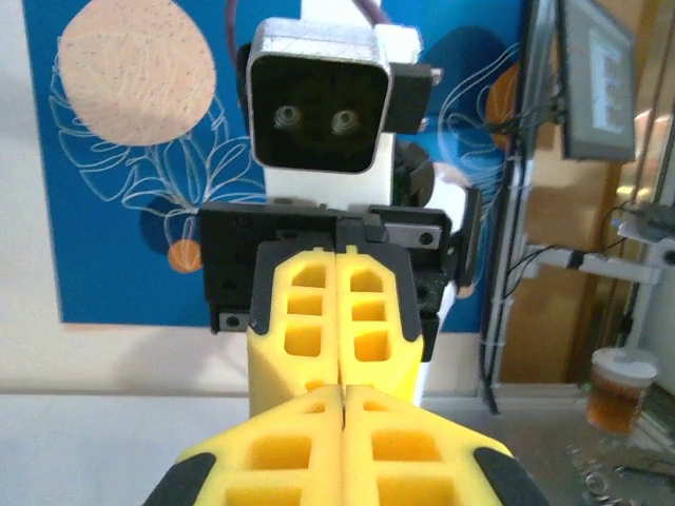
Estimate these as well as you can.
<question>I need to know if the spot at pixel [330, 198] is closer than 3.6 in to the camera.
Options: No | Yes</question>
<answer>No</answer>
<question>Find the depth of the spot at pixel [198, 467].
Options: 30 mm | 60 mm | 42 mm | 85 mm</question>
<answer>60 mm</answer>
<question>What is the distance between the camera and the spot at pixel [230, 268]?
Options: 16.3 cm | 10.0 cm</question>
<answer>16.3 cm</answer>
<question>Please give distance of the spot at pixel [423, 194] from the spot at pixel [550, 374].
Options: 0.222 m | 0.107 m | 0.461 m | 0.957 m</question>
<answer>0.957 m</answer>
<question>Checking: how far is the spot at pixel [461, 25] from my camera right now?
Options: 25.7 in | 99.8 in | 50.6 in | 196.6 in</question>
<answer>25.7 in</answer>
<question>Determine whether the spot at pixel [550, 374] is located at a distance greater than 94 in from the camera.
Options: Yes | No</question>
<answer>No</answer>
